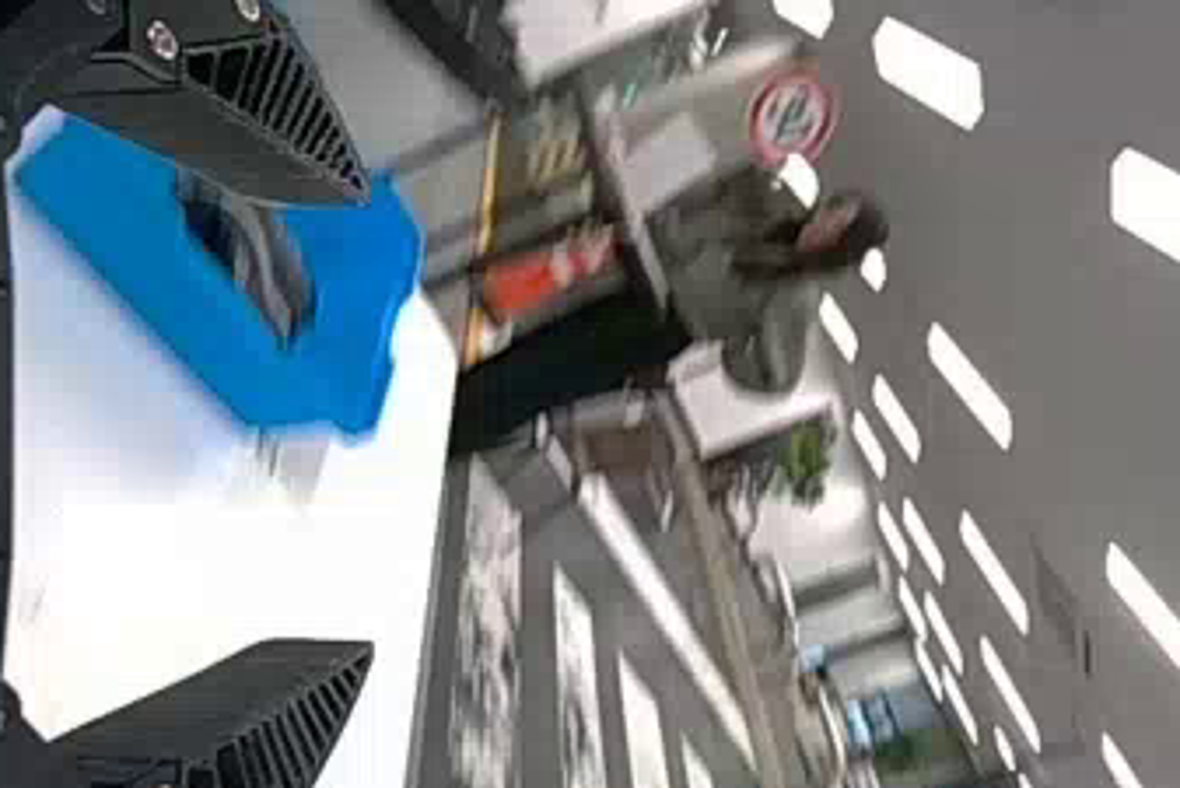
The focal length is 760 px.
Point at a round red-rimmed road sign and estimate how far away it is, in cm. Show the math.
Location: (793, 103)
Endpoints: (751, 117), (835, 117)
Size in pixels = 835 - 751 = 84 px
Physical size: about 39.6 cm
Depth = focal length * physical size / size in pixels = 760 * 39.6 / 84 = 358.3 cm
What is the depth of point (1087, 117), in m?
3.010
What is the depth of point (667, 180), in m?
1.879
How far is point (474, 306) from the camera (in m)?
3.559
